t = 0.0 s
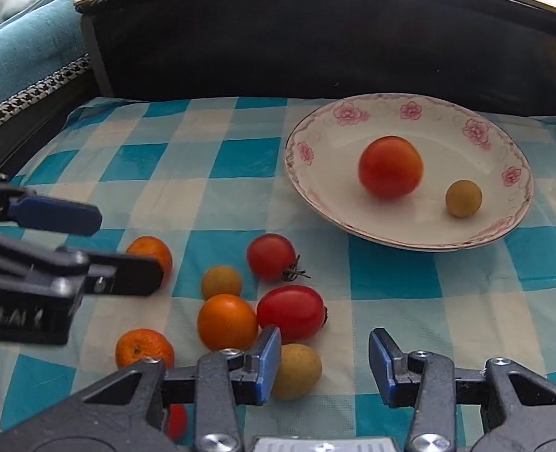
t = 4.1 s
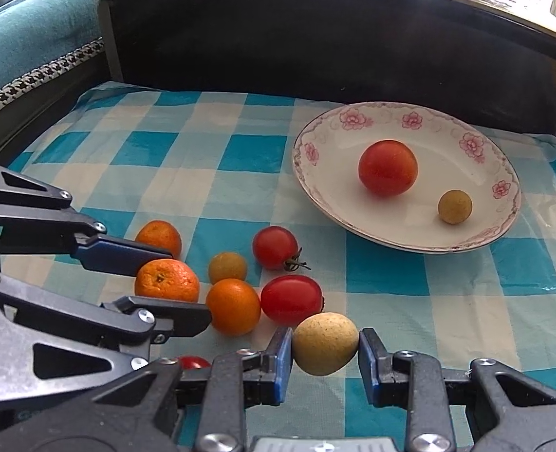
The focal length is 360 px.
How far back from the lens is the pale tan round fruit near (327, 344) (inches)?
5.0 in

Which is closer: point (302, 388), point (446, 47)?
Point (302, 388)

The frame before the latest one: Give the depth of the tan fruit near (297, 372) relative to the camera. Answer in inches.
6.1 in

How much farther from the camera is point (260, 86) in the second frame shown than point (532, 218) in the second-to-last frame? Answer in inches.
6.6 in

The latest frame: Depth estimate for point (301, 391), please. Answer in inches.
7.0 in

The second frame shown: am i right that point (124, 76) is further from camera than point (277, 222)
Yes

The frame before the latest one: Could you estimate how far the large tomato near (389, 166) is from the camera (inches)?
8.7 in

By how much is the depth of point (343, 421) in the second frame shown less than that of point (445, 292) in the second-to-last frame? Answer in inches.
1.1 in

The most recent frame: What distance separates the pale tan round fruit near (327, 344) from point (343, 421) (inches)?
2.7 in

